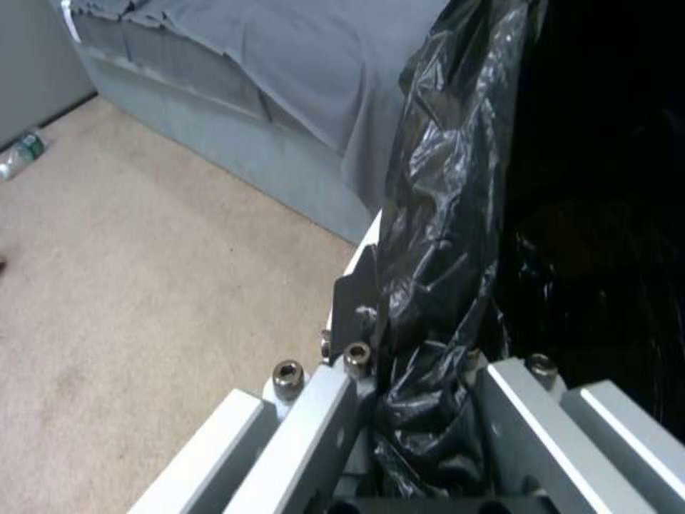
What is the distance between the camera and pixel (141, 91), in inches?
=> approx. 40.1 in
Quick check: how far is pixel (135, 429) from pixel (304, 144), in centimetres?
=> approx. 43.4 cm
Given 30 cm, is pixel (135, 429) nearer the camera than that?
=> no
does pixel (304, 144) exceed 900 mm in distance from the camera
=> no
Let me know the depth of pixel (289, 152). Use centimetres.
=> approx. 64.5 cm
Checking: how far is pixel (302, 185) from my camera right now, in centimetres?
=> approx. 67.4 cm
